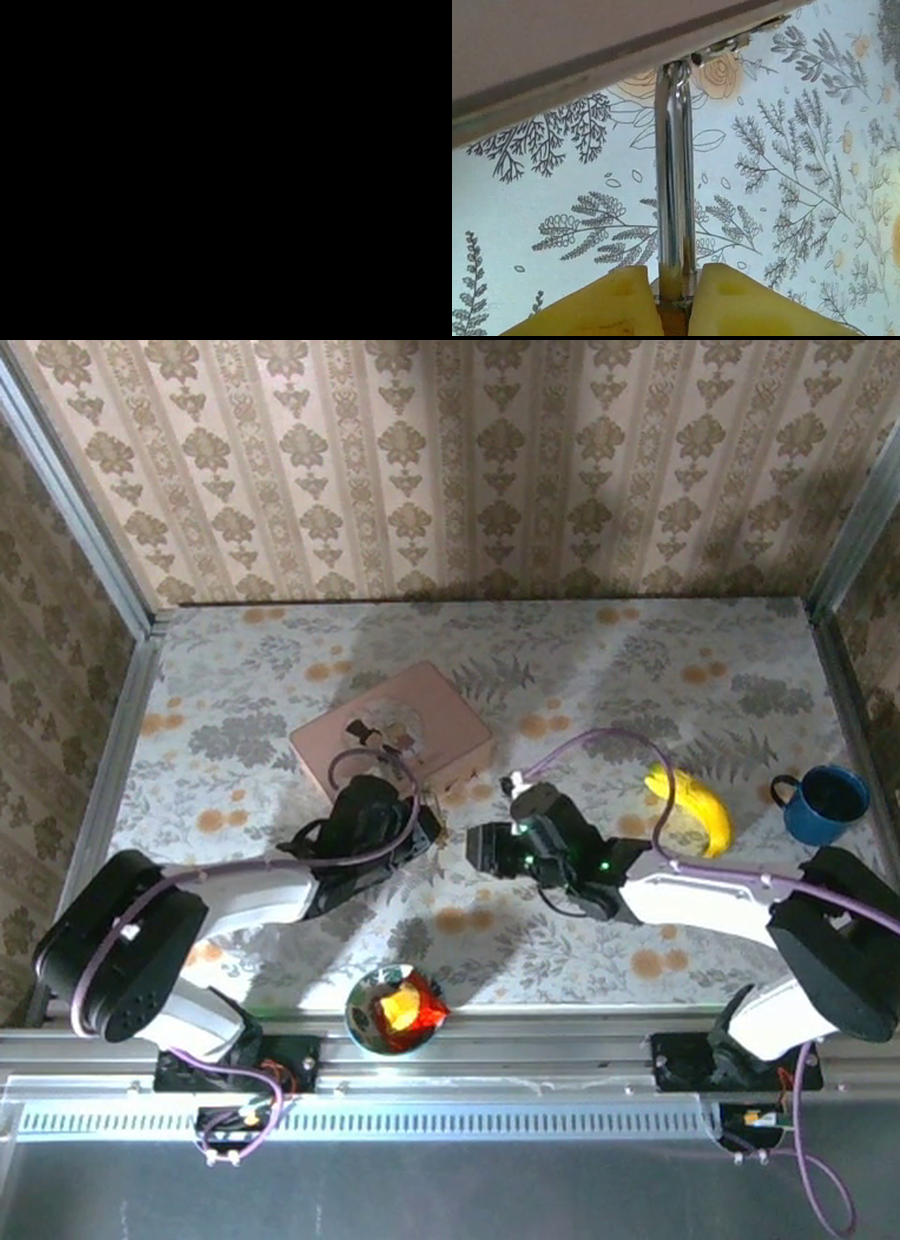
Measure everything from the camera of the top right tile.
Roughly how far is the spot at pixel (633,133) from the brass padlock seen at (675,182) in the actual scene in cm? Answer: 7.4 cm.
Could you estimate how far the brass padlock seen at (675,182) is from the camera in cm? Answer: 8.8 cm.
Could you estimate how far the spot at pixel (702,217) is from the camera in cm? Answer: 18.5 cm.
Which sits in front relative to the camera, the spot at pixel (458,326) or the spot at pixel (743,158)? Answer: The spot at pixel (458,326).
